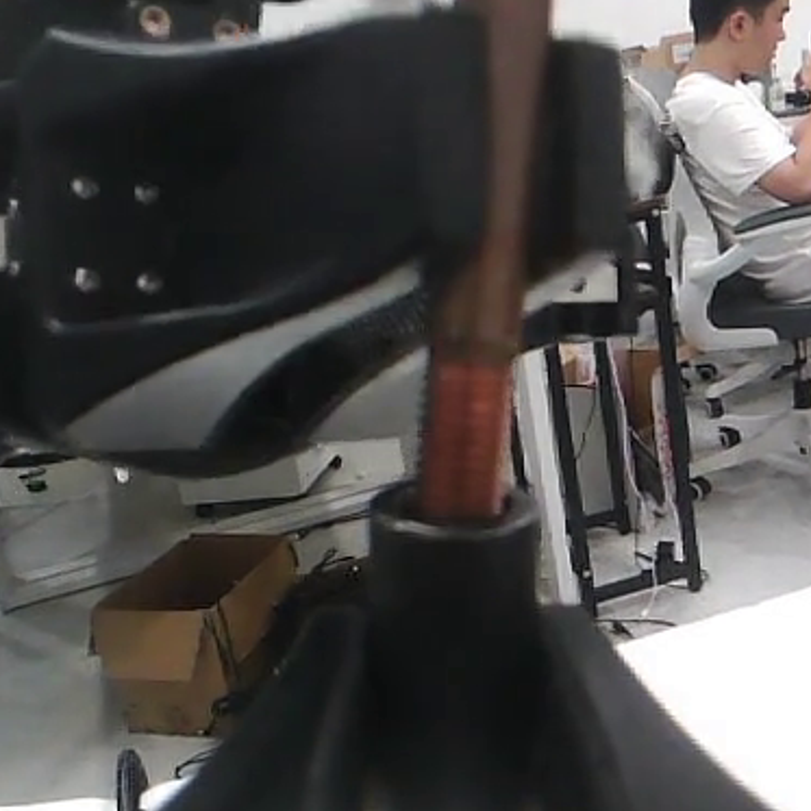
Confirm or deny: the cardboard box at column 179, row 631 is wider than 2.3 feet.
No.
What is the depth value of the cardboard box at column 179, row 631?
6.1 feet.
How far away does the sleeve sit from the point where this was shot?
7.3 feet.
